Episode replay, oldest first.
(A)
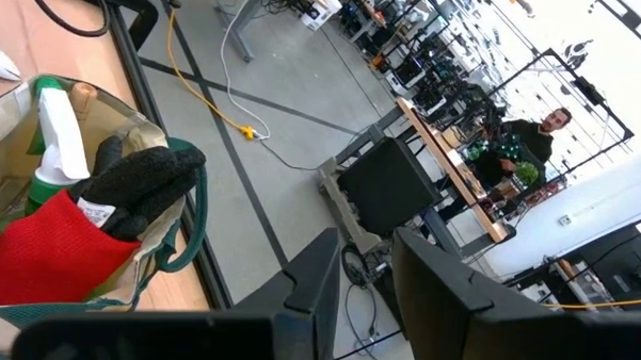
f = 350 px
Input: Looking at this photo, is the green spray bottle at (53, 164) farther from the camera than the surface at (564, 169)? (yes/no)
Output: no
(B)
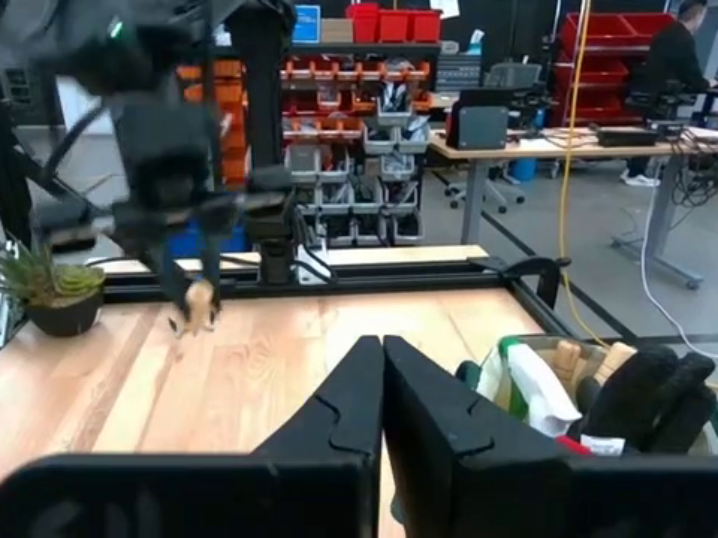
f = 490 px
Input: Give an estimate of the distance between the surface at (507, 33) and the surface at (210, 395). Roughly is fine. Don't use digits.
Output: five hundred sixteen centimetres
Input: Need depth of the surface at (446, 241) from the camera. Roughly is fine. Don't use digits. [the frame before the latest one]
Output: two hundred thirty-six centimetres
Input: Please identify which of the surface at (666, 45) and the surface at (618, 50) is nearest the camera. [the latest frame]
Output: the surface at (666, 45)
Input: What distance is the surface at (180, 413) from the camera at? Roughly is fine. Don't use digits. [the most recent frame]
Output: fifty centimetres
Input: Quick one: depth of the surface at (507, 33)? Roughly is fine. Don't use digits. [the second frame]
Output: four hundred seventy-eight centimetres
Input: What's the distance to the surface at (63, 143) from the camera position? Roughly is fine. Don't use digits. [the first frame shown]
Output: twenty-four centimetres
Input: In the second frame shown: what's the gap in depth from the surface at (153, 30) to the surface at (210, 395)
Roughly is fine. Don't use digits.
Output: twenty centimetres
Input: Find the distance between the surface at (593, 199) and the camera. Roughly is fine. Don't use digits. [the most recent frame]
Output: four hundred thirty-one centimetres
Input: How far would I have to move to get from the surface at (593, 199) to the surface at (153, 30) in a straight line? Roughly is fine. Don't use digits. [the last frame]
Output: four hundred fifty-six centimetres
